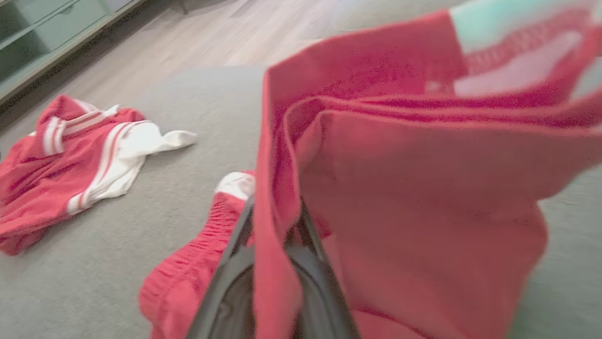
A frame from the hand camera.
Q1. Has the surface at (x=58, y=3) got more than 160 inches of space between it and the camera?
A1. No

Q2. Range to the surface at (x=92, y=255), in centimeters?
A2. 29.1 centimeters

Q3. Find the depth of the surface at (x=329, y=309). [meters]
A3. 0.065 meters

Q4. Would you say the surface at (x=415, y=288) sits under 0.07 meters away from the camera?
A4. No

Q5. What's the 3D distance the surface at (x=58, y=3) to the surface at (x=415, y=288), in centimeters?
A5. 234.0 centimeters

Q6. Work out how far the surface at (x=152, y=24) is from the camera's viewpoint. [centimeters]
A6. 223.1 centimeters

